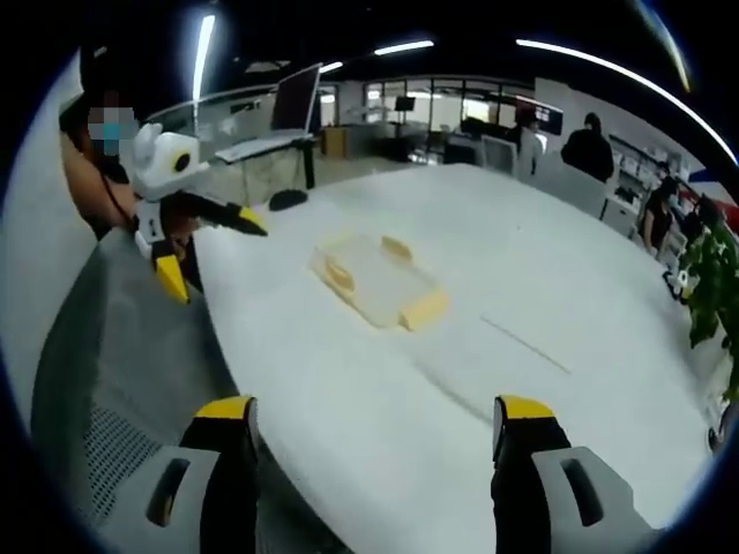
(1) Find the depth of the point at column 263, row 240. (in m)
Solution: 0.409 m.
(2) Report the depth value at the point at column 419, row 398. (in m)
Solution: 0.195 m.
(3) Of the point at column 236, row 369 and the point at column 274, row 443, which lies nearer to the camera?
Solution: The point at column 274, row 443.
